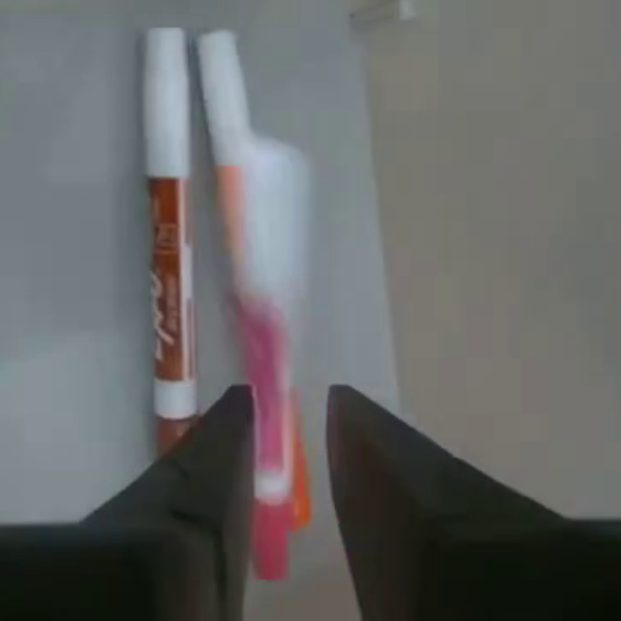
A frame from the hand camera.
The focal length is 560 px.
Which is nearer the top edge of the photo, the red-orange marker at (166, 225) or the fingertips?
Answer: The red-orange marker at (166, 225) is nearer the top of the photo than the fingertips.
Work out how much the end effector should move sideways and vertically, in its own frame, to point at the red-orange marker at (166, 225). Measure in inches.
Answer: It's 1.1 inches to the left and 1.1 inches up.
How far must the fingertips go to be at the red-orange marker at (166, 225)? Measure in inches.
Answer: About 2.1 inches from the red-orange marker at (166, 225).
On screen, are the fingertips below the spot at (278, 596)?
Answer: No.
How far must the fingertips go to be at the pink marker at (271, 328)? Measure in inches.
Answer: About 1.9 inches from the pink marker at (271, 328).
